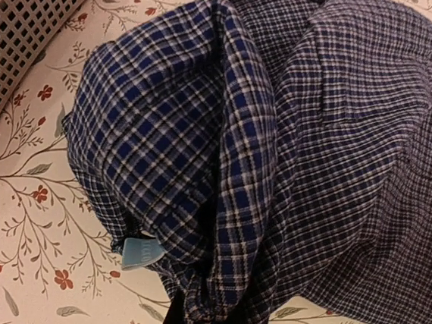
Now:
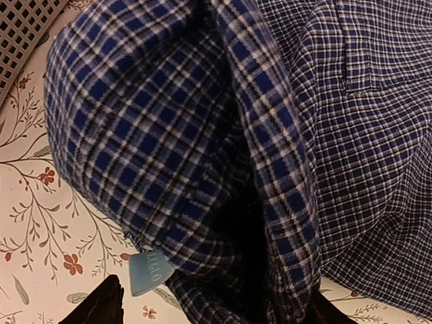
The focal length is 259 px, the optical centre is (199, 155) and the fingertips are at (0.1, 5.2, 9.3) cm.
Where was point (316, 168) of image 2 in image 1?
[290, 192]
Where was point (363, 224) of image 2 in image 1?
[339, 246]
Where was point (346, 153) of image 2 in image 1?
[321, 180]
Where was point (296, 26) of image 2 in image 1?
[283, 60]
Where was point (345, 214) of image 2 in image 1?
[322, 237]
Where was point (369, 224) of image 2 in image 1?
[345, 246]
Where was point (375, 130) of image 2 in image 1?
[349, 158]
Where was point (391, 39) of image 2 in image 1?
[368, 74]
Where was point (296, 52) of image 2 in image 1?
[277, 85]
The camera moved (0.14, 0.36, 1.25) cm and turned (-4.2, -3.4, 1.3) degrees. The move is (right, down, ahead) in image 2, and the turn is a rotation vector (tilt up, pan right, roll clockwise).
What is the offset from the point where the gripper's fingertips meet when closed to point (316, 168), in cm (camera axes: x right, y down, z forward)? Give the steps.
Same point in image 1: (290, 192)
Lens distortion: too large to triangulate
Estimated depth ≈ 12.0 cm
Right of the camera ≈ 5.8 cm
Down from the camera ≈ 0.6 cm
From the fingertips = (right, down, depth) − fingertips = (5.8, 0.6, 12.0) − (0.1, 5.2, 9.3) = (5.7, -4.6, 2.7) cm
Between the fingers? no
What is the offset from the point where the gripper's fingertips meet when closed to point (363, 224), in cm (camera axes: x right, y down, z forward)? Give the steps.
Same point in image 1: (339, 246)
Lens distortion: too large to triangulate
Estimated depth ≈ 11.0 cm
Right of the camera ≈ 8.3 cm
Down from the camera ≈ 3.6 cm
From the fingertips = (right, down, depth) − fingertips = (8.3, 3.6, 11.0) − (0.1, 5.2, 9.3) = (8.2, -1.6, 1.7) cm
Between the fingers? no
